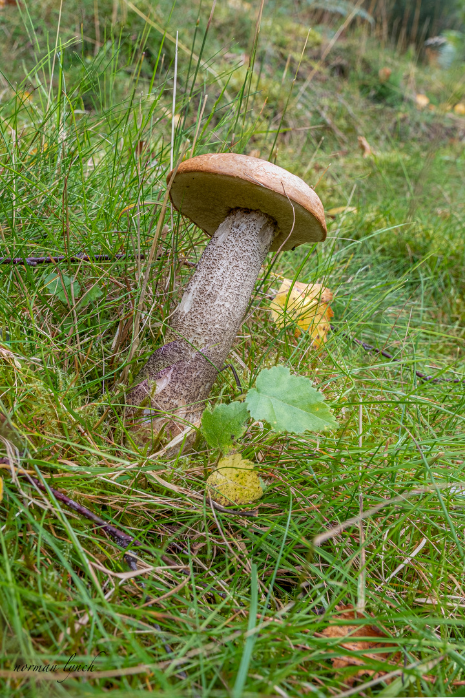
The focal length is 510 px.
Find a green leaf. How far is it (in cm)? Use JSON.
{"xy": [289, 402], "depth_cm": 25.4}
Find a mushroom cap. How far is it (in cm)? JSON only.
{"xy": [248, 192], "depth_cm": 28.0}
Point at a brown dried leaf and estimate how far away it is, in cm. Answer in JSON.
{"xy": [361, 645], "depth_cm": 22.4}
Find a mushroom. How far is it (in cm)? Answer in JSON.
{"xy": [219, 278], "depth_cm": 30.2}
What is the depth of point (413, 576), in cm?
25.3
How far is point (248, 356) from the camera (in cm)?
34.8
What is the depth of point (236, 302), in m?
0.304
